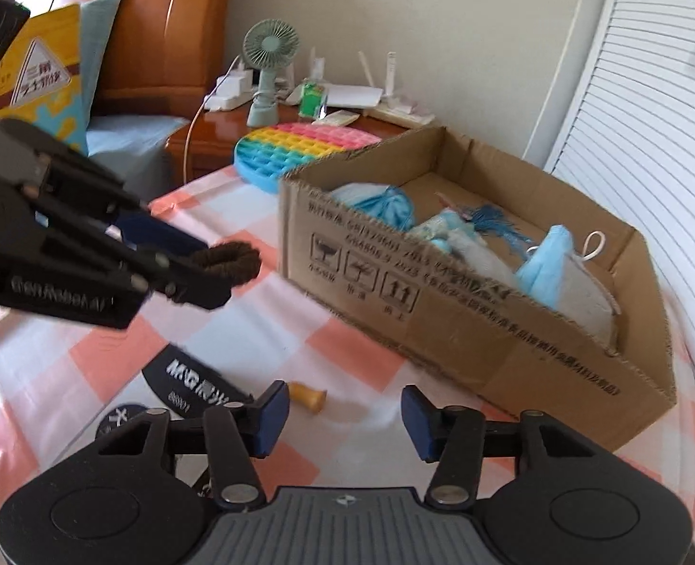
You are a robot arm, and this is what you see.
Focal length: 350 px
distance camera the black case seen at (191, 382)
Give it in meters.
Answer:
0.156 meters
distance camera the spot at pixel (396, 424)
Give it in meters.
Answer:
0.180 meters
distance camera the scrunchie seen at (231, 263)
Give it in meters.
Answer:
0.176 meters
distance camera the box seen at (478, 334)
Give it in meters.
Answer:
0.172 meters
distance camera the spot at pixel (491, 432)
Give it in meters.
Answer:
0.084 meters
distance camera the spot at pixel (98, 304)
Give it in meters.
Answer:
0.092 meters
